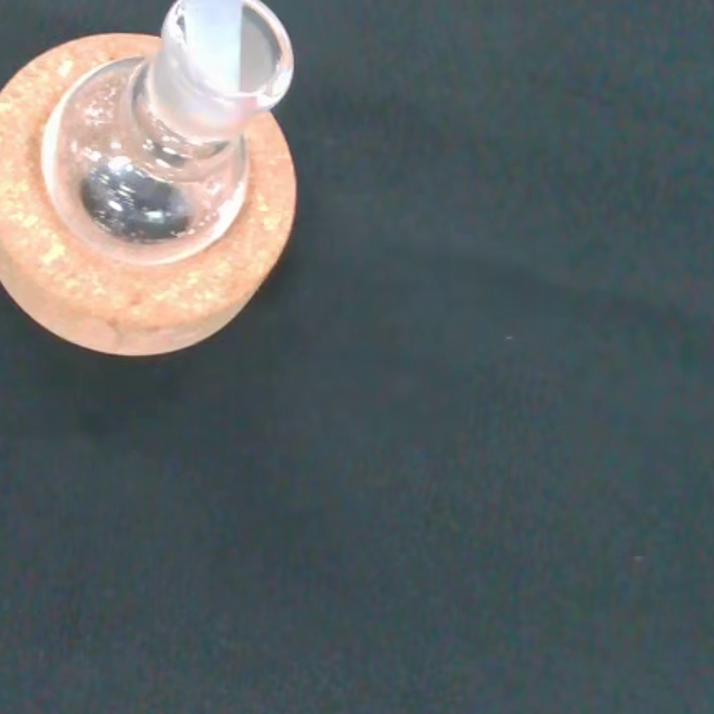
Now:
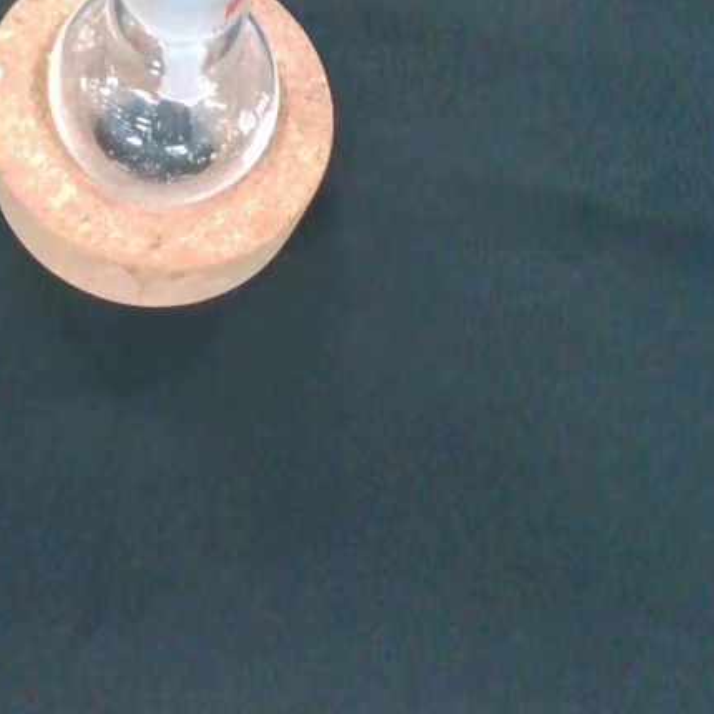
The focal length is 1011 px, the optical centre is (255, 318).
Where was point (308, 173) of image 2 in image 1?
[272, 240]
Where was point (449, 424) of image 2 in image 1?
[393, 469]
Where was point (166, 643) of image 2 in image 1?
[133, 666]
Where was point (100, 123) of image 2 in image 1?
[86, 187]
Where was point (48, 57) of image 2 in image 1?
[42, 128]
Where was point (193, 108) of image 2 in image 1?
[173, 181]
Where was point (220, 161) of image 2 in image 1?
[193, 228]
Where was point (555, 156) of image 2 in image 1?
[492, 229]
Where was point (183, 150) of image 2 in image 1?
[160, 216]
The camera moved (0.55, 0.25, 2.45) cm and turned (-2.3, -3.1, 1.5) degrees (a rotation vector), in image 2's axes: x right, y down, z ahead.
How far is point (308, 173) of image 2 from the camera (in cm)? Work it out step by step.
In image 1: (272, 240)
Lens distortion: small
Without the rotation = (272, 240) rotated by (2.3, 3.1, -1.5) degrees = (324, 198)
Parallax in y = 198 - 173 = 25 px
Pixels from centre = 198 - 318 = -120 px
Depth = (focal length · move down - pixels from centre · move ahead) / parallax = (1011 · 0.25 - (-120) · 2.45) / 25 = (252.75 - (-294)) / 25 = 546.75 / 25 = 21.9 cm
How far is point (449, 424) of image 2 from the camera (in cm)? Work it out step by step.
In image 1: (393, 469)
Lens distortion: small
Without the rotation = (393, 469) rotated by (2.3, 3.1, -1.5) degrees = (452, 425)
Parallax in x = 452 - 449 = 3 px, too small to triangulate
Depth ≈ 24.9 cm
